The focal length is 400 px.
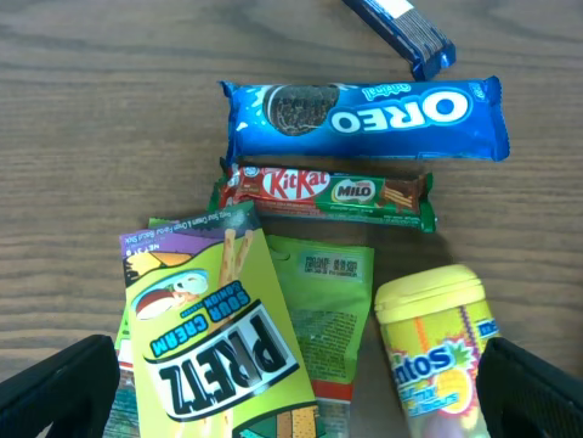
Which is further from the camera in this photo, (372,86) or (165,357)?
(372,86)

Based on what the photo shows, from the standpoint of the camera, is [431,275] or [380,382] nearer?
[431,275]

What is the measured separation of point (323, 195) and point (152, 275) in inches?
4.24

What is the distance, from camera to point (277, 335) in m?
0.194

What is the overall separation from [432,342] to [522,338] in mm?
90

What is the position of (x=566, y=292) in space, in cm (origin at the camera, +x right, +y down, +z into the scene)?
(17.3, 4.6, 24.4)

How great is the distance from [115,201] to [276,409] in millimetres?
167

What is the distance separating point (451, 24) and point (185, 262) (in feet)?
0.885

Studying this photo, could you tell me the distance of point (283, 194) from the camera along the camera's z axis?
24.0 cm

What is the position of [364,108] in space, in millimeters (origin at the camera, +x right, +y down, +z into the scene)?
(45, -67, 239)

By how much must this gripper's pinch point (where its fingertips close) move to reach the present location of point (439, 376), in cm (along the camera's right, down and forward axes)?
(6.8, 3.9, 8.6)

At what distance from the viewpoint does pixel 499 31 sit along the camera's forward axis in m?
0.306

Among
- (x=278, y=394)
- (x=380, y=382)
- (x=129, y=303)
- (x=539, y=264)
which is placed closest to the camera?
(x=278, y=394)

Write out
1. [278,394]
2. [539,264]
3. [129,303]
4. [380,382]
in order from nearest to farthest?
1. [278,394]
2. [129,303]
3. [380,382]
4. [539,264]

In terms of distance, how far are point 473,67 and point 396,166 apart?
10.4 cm

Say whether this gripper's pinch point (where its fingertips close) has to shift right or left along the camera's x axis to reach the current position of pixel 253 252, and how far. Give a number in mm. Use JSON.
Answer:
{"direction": "left", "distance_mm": 21}

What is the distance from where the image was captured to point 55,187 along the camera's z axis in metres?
0.261

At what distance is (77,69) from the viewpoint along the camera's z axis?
28.9 cm

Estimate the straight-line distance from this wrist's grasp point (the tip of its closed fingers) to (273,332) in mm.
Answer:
103

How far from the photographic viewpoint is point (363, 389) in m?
0.226

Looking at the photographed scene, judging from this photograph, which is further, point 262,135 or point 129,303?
point 262,135

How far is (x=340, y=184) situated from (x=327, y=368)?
0.349 ft

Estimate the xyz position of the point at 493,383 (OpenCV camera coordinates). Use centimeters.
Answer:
(4.6, 3.7, 8.8)

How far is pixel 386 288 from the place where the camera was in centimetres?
20.6

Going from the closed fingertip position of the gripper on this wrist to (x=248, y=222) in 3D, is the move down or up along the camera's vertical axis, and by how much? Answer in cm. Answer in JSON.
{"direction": "up", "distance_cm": 3.2}

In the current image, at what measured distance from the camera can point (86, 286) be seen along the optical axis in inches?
9.52

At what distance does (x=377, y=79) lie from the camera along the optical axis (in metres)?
0.290
